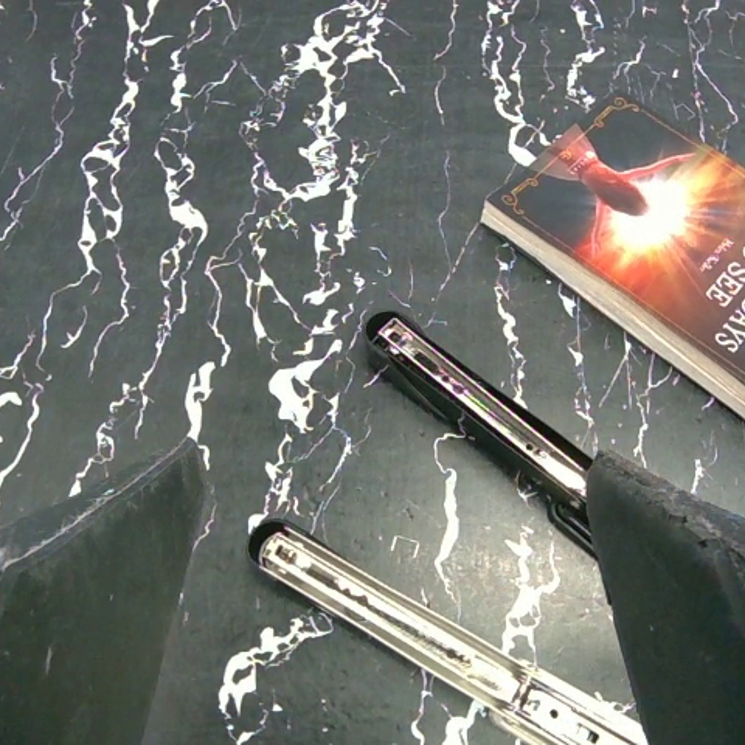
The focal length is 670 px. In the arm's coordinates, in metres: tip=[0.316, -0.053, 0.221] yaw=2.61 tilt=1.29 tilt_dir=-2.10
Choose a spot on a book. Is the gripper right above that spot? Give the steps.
Book: pixel (685, 247)
Where the gripper would land: (387, 579)
Offset right in the image ≈ 0.175 m
Offset up in the image ≈ 0.191 m
Image right, in the arm's axes = (cos(yaw), sin(yaw)) = (cos(2.61), sin(2.61)) = (-0.862, 0.507)
Image up, in the arm's axes = (-sin(yaw), cos(yaw)) = (-0.507, -0.862)
Move = offset right × image right + offset up × image up = 0.175 × (-0.862, 0.507) + 0.191 × (-0.507, -0.862) = (-0.248, -0.076) m
Target = tip + move = (0.316, -0.053) + (-0.248, -0.076) = (0.068, -0.129) m
Distance to move = √((-0.248)² + (-0.076)²) = 0.259 m
Lined up (within 0.02 m)? 0.259 ≥ 0.02, so no
